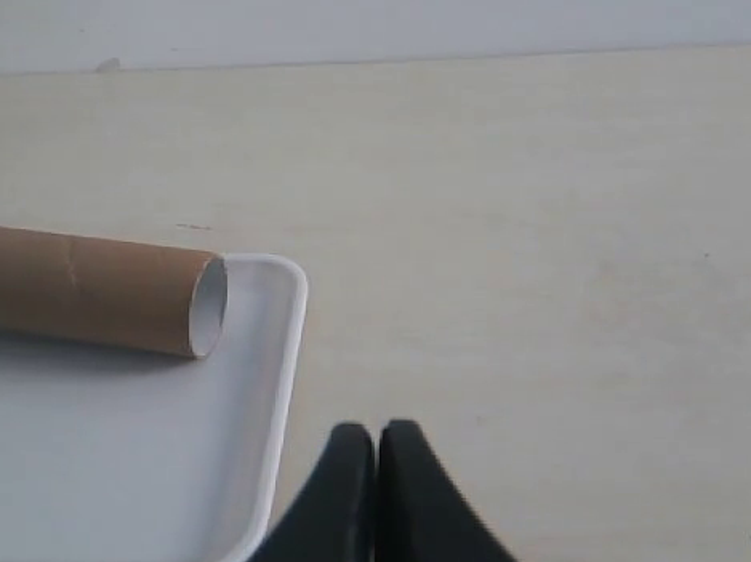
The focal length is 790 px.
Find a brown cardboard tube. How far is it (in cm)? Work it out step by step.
Pixel: (61, 285)
Endpoints: (40, 334), (52, 233)
Size in pixels = √((52 - 40)² + (334 - 233)²) = 102 px
Real size ≈ 4.7 cm
Distance = focal length × real size / size in pixels = 790 × 4.7 / 102 = 36.4 cm
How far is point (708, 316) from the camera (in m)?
0.388
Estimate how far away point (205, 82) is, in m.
0.646
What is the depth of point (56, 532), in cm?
30.3
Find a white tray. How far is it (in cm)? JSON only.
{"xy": [44, 468], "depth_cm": 32.8}
